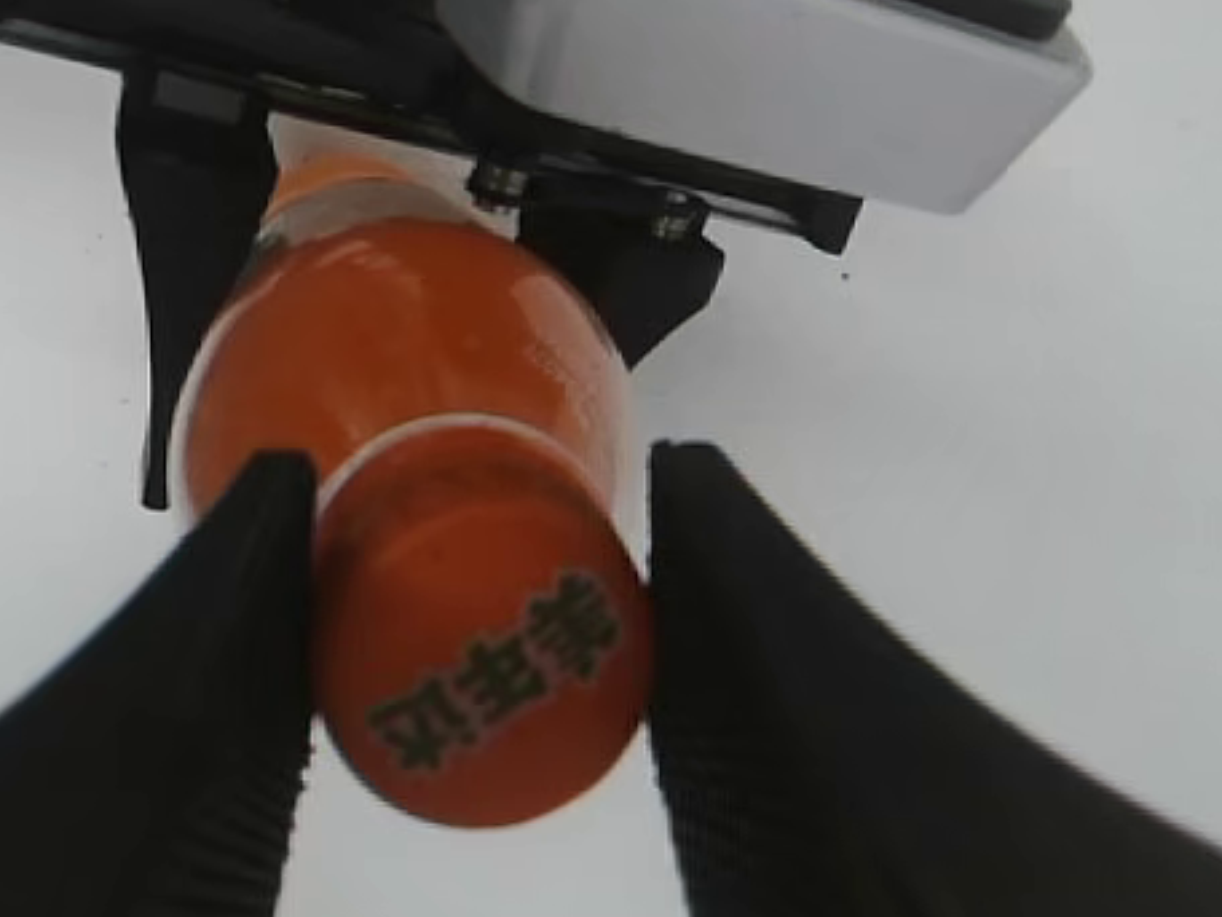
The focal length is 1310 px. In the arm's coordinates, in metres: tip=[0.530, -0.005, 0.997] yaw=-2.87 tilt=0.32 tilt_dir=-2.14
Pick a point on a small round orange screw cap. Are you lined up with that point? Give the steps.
Small round orange screw cap: pixel (486, 677)
Where the gripper would land: (486, 546)
Error right in the picture ≈ -0.005 m
Error up in the picture ≈ -0.002 m
Picture right, in the arm's axes = (cos(yaw), sin(yaw)) = (cos(-2.87), sin(-2.87)) = (-0.963, -0.268)
Picture up, in the arm's axes = (-sin(yaw), cos(yaw)) = (0.268, -0.963)
Move = error right · picture right + error up · picture up = -0.005 · (-0.963, -0.268) + (-0.002) · (0.268, -0.963) = (0.004, 0.003) m
New position = tip + move = (0.530, -0.005) + (0.004, 0.003) = (0.534, -0.002) m
Distance to move = √(0.004² + 0.003²) = 0.005 m
Lined up (within 0.02 m)? 0.005 < 0.02, so yes
